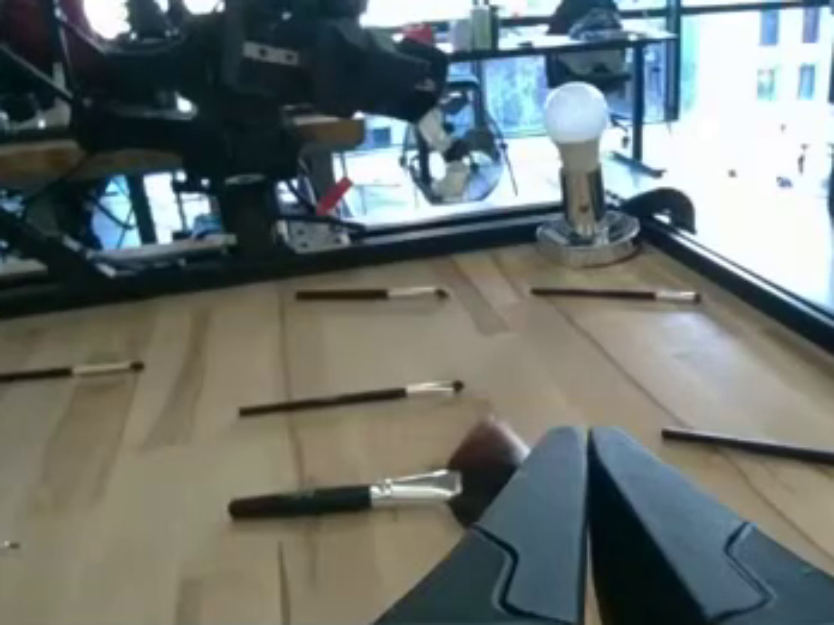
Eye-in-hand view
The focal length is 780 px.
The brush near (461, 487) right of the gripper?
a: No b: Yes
a
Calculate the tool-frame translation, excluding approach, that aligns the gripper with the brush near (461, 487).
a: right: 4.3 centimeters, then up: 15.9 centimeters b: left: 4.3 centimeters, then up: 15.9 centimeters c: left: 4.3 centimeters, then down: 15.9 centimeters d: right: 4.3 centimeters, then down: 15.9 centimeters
c
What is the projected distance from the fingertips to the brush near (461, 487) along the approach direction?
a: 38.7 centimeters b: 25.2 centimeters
b
